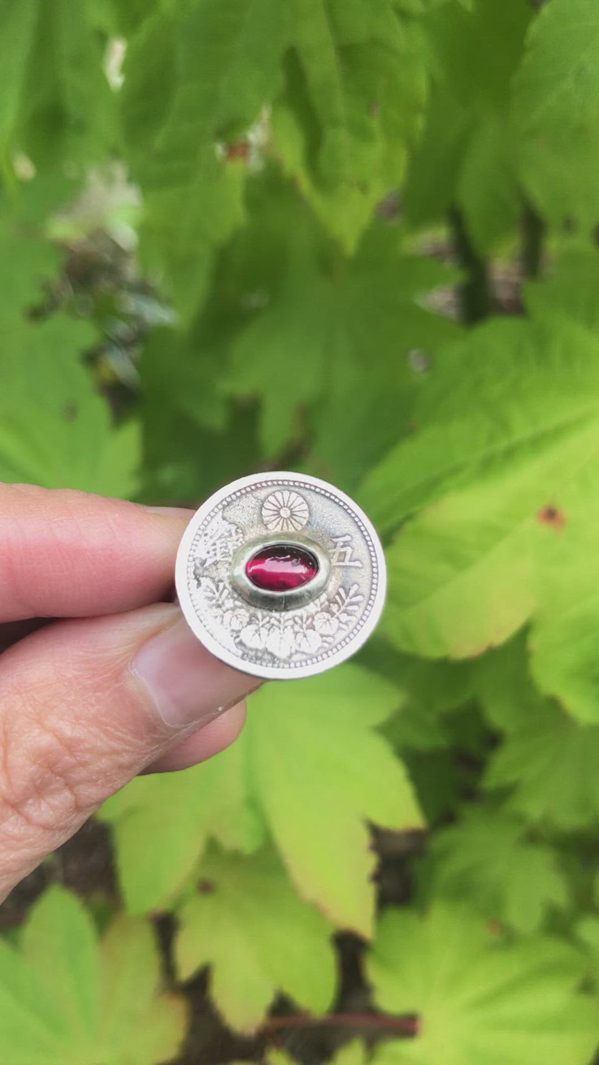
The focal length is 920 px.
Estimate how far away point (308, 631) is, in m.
0.124
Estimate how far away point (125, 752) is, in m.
0.141
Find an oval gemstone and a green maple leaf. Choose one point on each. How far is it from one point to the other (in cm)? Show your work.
Oval gemstone: at (281, 568), depth ≈ 12.3 cm
Green maple leaf: at (278, 796), depth ≈ 18.7 cm
Offset in the image plane ≈ 4.9 cm
Depth offset = 18.7 − 12.3 = 6.4 cm
Straight-line distance = √(offset in the image plane² + depth offset²) = √(4.9² + 6.4²) = 8.1 cm
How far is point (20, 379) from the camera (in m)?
0.247
